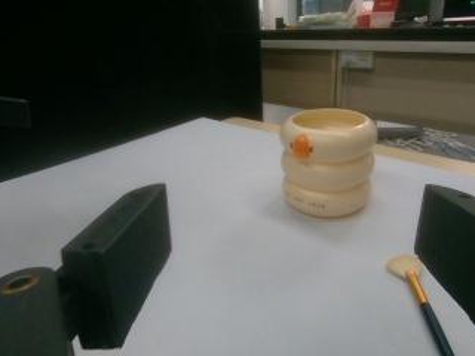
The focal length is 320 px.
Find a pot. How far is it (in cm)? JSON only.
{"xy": [328, 160], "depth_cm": 31.9}
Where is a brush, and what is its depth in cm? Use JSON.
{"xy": [417, 288], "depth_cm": 24.8}
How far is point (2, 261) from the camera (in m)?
0.32
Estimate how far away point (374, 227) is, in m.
0.33
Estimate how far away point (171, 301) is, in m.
0.26
